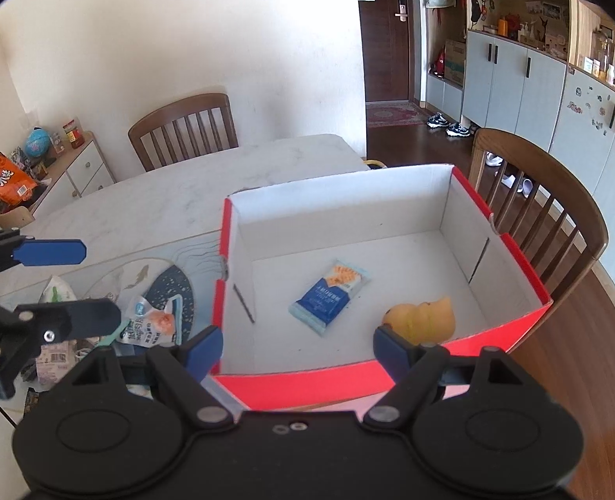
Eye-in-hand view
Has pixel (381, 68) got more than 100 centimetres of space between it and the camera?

yes

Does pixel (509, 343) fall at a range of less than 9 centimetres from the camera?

no

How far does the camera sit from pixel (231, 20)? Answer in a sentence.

I'd estimate 86 centimetres.

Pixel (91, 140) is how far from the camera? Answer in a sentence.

Pixel (91, 140) sits about 100 centimetres away.

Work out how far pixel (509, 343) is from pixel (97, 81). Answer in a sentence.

I'd say 152 centimetres.

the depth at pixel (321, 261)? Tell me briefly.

Estimated at 37 centimetres.

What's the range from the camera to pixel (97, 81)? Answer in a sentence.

That's 86 centimetres.

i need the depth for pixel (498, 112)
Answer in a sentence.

I'd estimate 161 centimetres.

